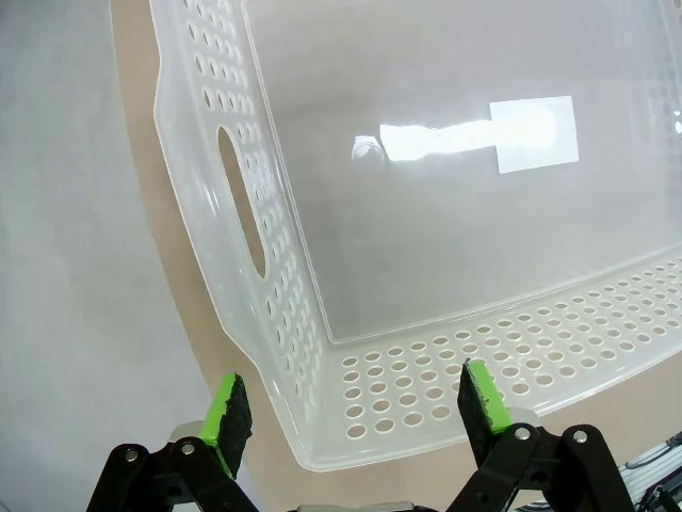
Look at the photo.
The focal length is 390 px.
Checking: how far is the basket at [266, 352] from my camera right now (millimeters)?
127 mm

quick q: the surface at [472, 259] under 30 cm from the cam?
Yes

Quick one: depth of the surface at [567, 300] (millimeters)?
187 mm

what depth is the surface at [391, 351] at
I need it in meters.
0.19 m

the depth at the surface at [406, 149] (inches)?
7 in

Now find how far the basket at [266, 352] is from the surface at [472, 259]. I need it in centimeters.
12 cm

